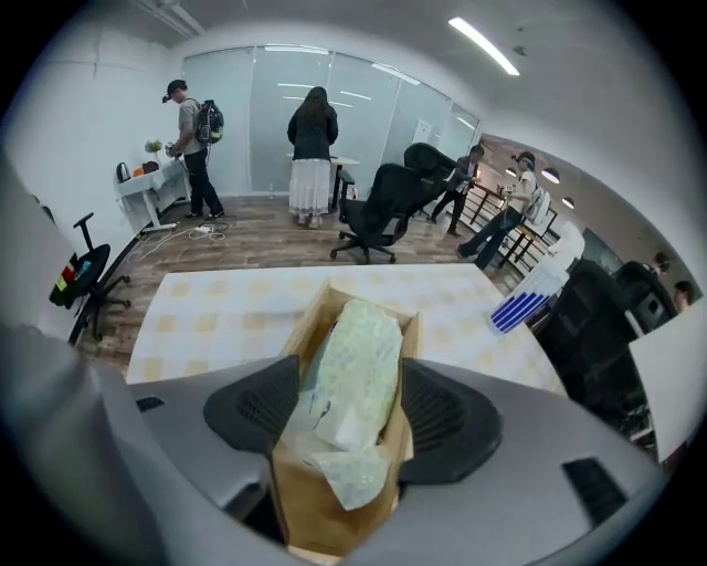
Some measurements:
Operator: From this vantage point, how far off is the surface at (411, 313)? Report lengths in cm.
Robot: ~28.3 centimetres.
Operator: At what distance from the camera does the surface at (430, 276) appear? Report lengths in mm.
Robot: ~374 millimetres.
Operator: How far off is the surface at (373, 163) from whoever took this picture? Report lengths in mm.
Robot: ~2652 millimetres.
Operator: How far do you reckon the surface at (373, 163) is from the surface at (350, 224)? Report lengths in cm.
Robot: ~217.1 centimetres.
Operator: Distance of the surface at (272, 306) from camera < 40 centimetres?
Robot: Yes.
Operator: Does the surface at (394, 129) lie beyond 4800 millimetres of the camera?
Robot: No.
